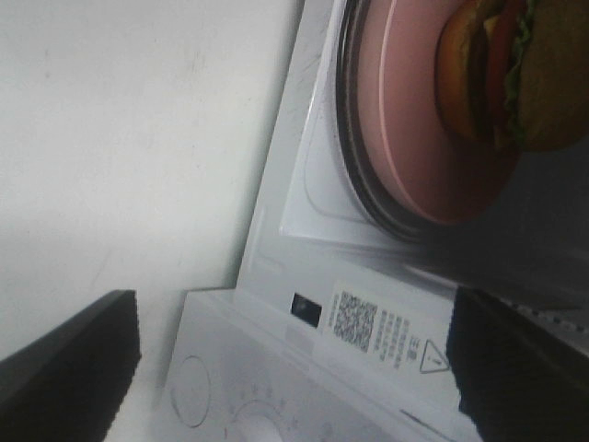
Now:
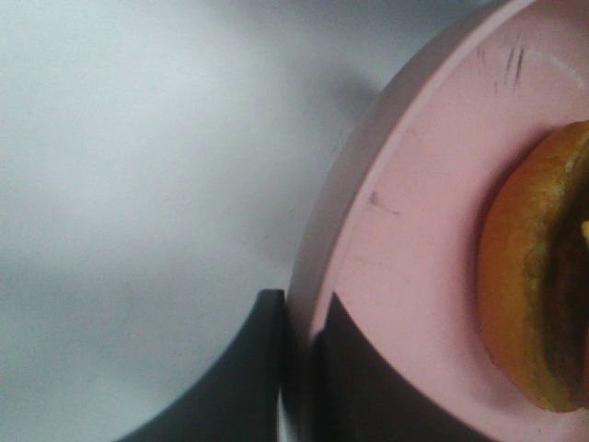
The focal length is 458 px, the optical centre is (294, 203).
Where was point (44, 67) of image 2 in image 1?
out of view
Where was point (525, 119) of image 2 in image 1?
out of view
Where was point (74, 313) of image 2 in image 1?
out of view
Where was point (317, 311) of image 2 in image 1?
moved
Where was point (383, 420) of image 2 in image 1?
on the gripper
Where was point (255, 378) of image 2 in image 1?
on the gripper
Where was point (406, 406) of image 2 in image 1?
on the gripper
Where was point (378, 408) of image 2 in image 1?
on the gripper
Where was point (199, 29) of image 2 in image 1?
out of view
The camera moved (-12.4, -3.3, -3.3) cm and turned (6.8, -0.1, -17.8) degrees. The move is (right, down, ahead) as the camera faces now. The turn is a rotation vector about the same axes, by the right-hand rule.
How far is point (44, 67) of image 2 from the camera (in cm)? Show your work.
In image 1: out of view, so can't triangulate
Estimated depth ≈ 17.3 cm
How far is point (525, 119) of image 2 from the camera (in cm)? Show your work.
In image 1: out of view, so can't triangulate
Estimated depth ≈ 14.4 cm
